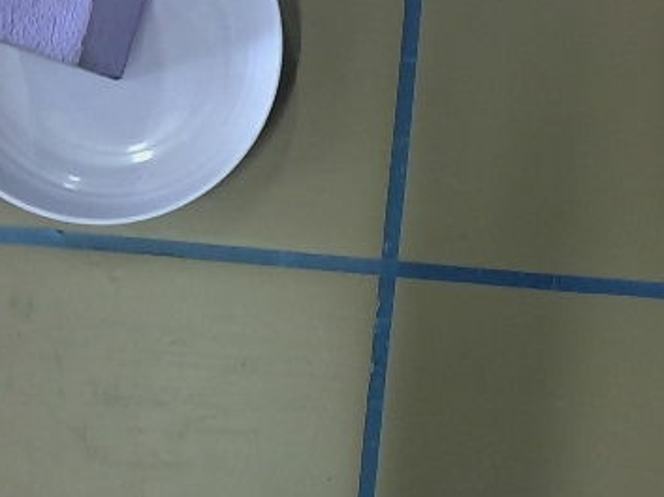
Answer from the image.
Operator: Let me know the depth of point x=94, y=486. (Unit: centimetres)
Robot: 52.5
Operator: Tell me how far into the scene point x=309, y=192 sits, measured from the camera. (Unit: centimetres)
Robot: 50.3
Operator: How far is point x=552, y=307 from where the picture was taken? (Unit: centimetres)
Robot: 50.4
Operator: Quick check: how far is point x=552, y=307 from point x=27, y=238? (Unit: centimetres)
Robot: 30.5
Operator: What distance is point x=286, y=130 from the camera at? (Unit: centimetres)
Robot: 50.1
